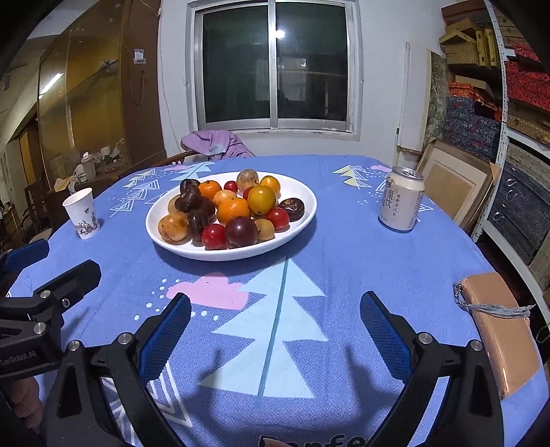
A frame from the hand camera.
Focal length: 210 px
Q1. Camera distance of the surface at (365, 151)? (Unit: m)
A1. 1.301

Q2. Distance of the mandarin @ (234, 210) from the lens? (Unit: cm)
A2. 27.0

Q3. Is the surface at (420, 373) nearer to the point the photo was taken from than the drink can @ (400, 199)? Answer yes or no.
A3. yes

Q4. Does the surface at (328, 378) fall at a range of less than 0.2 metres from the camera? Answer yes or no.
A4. yes

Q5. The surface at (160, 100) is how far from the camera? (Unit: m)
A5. 1.117

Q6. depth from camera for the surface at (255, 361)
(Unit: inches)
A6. 5.9

